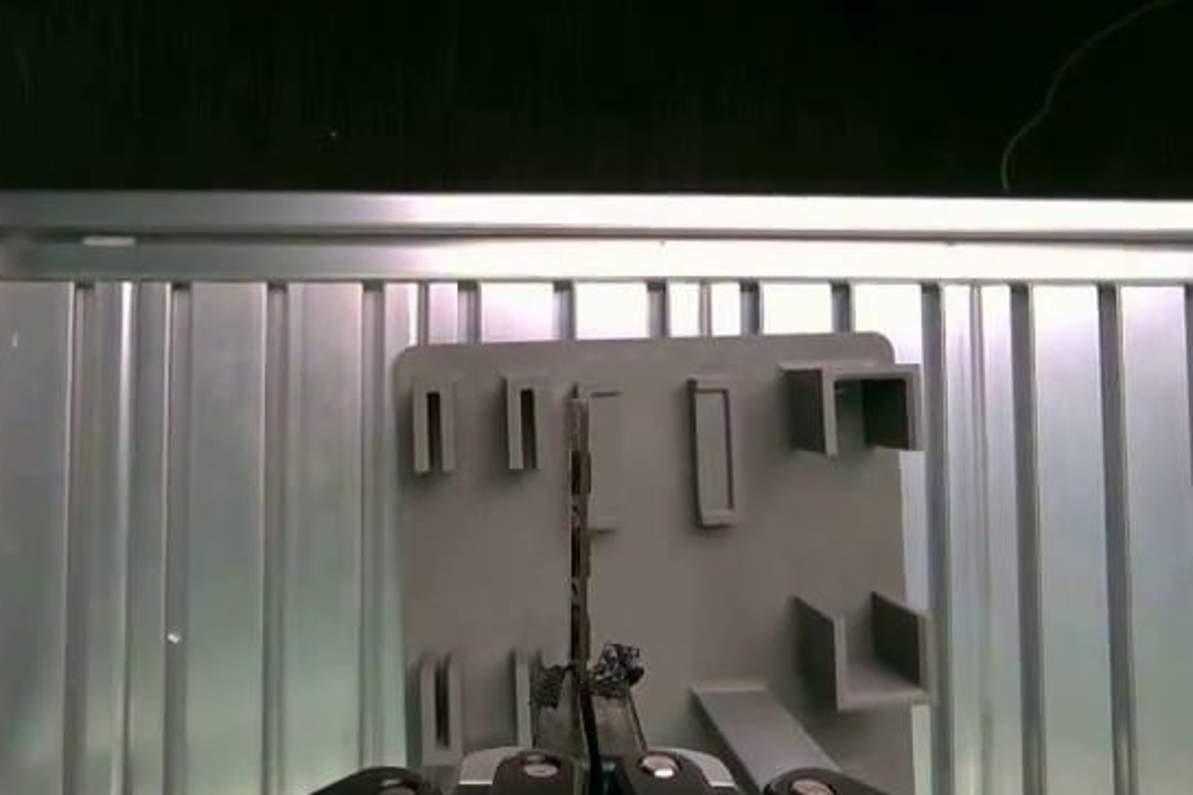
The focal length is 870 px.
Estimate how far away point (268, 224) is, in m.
0.358
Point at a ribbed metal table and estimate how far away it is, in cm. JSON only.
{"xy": [222, 524], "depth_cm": 35.3}
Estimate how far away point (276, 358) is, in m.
0.357
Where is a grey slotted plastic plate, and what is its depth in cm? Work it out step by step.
Position in the image: (758, 570)
Edge pixels: (406, 576), (901, 560)
Apparent size = √((901 - 406)² + (576 - 560)²) = 495 px
Actual size ≈ 20.3 cm
Distance from the camera = focal length · actual size / apparent size = 870 · 20.3 / 495 = 35.7 cm
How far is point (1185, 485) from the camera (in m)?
0.373
